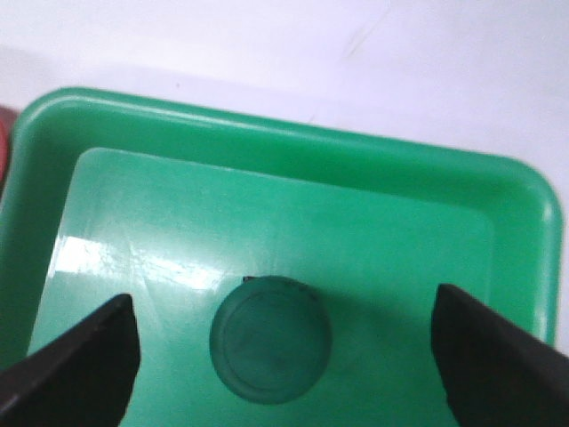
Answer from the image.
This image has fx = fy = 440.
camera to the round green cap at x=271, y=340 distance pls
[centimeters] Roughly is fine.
14 cm
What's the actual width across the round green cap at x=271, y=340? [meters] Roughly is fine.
0.04 m
